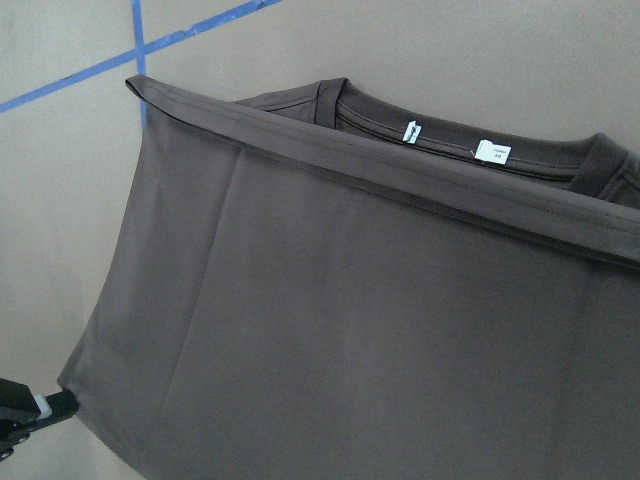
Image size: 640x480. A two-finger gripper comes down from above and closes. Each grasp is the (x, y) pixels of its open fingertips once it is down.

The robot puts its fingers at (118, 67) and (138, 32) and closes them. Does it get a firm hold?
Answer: No

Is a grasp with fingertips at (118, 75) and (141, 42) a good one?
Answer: No

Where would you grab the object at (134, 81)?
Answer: [[130, 109], [152, 74]]

